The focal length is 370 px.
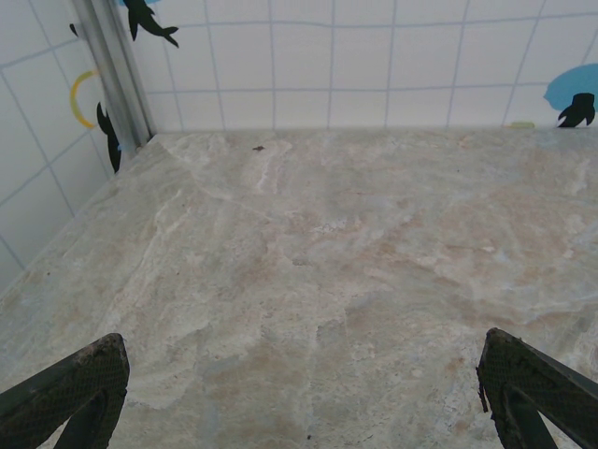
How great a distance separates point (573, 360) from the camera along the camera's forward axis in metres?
0.20

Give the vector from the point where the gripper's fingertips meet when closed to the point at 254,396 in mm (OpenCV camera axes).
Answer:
(-24, 58, 99)

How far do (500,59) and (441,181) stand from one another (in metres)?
0.20

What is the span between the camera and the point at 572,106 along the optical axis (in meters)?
0.45

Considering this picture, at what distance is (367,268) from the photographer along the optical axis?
0.862 ft

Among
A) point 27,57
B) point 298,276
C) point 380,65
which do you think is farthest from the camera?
point 380,65

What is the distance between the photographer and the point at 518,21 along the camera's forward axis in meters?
0.40

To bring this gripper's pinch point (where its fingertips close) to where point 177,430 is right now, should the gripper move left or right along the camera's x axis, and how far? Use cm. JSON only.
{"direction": "left", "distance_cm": 6.2}

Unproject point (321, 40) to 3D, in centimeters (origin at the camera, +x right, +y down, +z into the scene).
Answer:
(2.8, -21.8, 43.0)

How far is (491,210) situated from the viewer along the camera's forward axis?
307 millimetres

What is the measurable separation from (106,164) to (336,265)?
13.94 inches

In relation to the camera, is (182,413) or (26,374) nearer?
(182,413)

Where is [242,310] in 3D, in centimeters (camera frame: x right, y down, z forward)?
(-3.6, 5.5, 24.1)

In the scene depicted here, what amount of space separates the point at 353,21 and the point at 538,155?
0.25m

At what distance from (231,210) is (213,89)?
0.745 feet

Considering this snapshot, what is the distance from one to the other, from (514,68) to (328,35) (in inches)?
8.77

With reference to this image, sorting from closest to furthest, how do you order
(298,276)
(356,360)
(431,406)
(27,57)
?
(431,406), (356,360), (298,276), (27,57)

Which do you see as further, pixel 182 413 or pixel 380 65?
pixel 380 65

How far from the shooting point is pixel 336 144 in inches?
16.53

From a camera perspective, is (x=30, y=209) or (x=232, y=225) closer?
(x=232, y=225)

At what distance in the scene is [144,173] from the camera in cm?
39.6

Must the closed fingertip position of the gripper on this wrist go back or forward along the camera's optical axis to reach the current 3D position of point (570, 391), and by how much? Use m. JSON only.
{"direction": "back", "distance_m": 0.031}

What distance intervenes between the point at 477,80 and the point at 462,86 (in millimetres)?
17

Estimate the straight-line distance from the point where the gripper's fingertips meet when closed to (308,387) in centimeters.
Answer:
11.5

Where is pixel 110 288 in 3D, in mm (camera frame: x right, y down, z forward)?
(-136, 45, 265)

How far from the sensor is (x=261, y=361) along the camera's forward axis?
0.21 metres

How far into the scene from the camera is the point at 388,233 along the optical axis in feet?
0.96
